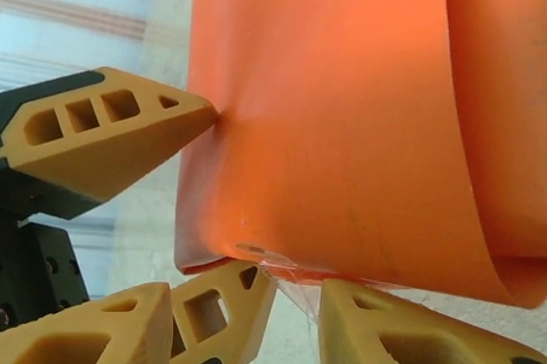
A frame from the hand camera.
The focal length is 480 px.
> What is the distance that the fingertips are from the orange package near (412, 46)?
about 5.7 centimetres
